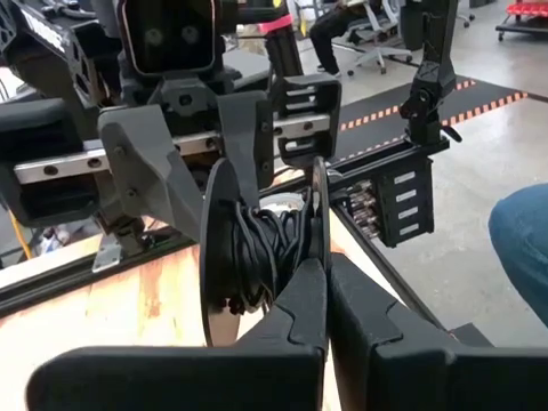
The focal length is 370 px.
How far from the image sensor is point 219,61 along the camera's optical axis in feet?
0.681

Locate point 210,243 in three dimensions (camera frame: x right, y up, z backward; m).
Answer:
(-0.021, -0.013, -0.126)

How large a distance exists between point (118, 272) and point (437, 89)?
67.5cm

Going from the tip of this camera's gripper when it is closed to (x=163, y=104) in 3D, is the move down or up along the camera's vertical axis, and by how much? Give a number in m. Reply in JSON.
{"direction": "up", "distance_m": 0.072}

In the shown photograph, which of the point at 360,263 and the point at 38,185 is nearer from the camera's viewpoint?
the point at 38,185

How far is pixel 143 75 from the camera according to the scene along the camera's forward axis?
199mm

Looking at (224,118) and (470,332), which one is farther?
(470,332)

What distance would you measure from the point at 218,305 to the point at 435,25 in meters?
0.671

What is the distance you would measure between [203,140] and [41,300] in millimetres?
646

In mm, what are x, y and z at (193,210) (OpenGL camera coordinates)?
(-32, -2, -152)

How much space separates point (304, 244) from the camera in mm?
128

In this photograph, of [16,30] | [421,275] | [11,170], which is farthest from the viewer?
[421,275]

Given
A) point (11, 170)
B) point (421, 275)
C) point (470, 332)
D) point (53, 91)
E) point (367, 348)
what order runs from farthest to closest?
point (421, 275)
point (53, 91)
point (470, 332)
point (11, 170)
point (367, 348)

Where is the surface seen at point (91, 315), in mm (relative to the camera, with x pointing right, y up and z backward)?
(-296, -180, -614)

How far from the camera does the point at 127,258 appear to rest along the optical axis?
0.693 metres

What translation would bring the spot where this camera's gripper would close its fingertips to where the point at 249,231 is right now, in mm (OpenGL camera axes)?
(-25, 11, -29)

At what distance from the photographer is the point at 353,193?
2.474 feet

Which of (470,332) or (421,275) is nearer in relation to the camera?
(470,332)

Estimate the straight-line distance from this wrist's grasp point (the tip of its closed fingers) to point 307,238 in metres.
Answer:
0.022

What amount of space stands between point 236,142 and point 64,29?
248 mm

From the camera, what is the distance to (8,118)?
16.8 centimetres

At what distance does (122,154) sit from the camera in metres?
0.173

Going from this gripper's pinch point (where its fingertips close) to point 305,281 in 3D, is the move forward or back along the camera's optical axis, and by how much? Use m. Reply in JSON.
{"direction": "back", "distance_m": 0.025}

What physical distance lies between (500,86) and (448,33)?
8.233 feet

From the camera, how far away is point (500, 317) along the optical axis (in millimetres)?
1174

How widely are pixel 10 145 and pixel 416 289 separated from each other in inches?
55.19

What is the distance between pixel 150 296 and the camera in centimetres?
61.4
